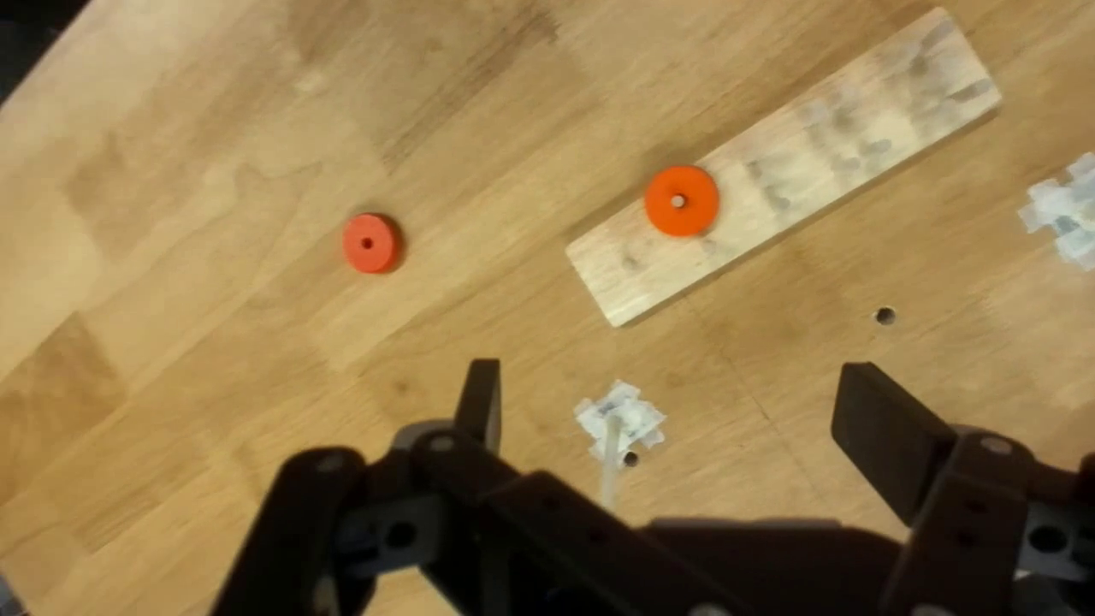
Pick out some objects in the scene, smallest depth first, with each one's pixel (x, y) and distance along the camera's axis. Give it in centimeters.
wooden board: [925, 83], 30.0 cm
orange disc: [681, 201], 32.0 cm
white tape: [640, 421], 36.9 cm
white stick: [613, 423], 37.2 cm
orange disc: [371, 244], 39.1 cm

